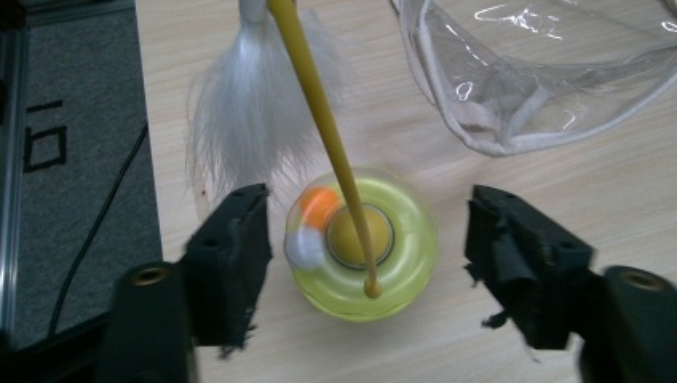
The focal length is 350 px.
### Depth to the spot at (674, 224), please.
10.0 inches

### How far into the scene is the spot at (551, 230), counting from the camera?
3.0 inches

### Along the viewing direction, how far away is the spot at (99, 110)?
39.7 inches

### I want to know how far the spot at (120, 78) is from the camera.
41.1 inches

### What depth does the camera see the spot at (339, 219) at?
7.5 inches

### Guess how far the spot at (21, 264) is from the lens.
33.9 inches

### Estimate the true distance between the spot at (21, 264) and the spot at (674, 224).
47.8 inches

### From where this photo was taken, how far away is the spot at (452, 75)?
11.2 inches

